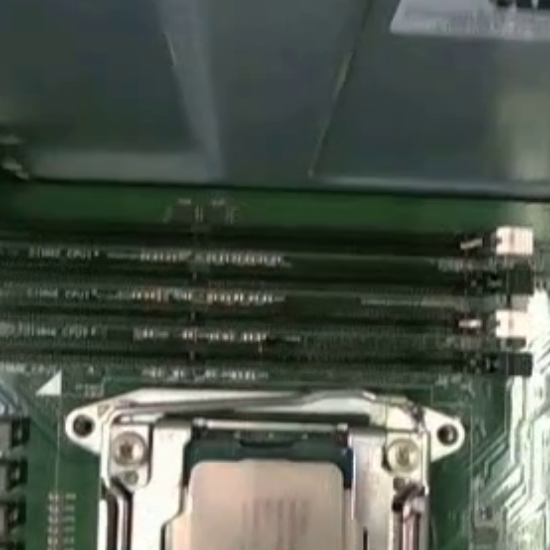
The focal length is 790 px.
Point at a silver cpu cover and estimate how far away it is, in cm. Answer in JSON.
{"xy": [239, 491], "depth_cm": 19.5}
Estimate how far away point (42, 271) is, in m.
0.20
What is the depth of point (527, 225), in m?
0.21
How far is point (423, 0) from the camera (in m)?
0.10
